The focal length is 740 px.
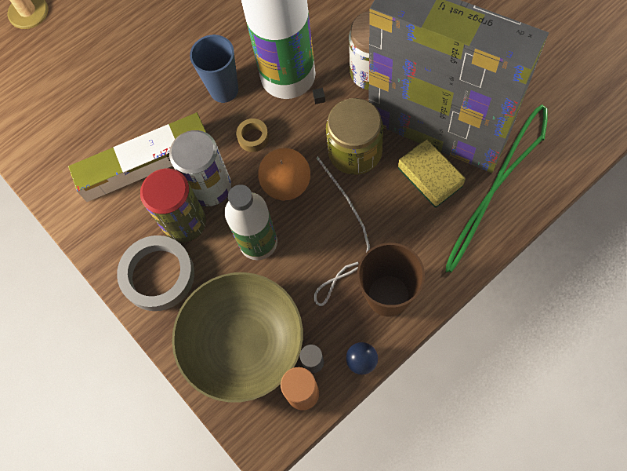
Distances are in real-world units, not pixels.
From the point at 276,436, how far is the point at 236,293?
20.2 centimetres

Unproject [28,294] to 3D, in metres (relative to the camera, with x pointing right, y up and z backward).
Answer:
(-0.784, -0.163, -2.024)

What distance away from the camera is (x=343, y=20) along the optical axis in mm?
1200

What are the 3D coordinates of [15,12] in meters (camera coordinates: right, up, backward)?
(-0.503, 0.374, -1.240)

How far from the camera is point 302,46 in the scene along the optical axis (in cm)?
105.1

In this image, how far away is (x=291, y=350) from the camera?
39.02 inches

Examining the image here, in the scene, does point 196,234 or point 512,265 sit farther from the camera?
point 512,265

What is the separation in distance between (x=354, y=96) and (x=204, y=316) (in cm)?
41.4

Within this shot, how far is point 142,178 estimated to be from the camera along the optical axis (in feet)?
3.683

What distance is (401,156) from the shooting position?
110.8 centimetres

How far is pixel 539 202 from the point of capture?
1068 mm

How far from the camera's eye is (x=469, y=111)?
96.8 cm

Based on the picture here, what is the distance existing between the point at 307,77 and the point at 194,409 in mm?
518

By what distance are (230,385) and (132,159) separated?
0.364 metres

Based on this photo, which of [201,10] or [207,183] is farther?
[201,10]

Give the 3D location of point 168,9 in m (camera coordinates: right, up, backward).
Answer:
(-0.242, 0.377, -1.231)

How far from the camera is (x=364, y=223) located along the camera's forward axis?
1.075 meters

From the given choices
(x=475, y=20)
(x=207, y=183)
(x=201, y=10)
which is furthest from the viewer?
(x=201, y=10)

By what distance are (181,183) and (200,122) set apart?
0.523 feet

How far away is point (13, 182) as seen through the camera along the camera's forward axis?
113.6 centimetres

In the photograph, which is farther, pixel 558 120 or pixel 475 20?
pixel 558 120

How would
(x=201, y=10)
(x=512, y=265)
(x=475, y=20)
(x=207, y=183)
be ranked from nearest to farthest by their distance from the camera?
(x=475, y=20)
(x=207, y=183)
(x=201, y=10)
(x=512, y=265)

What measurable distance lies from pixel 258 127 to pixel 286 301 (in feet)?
0.951
